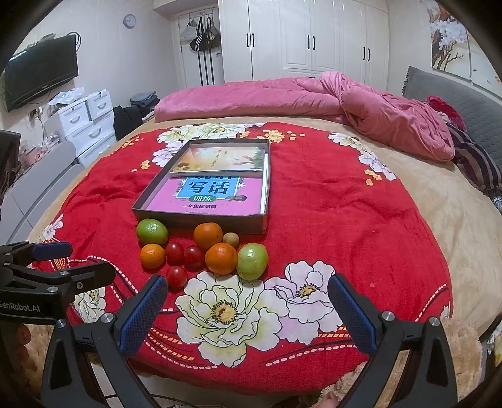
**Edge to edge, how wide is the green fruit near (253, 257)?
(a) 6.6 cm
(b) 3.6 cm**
b

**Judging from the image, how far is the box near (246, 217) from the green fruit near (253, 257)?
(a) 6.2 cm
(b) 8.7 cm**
a

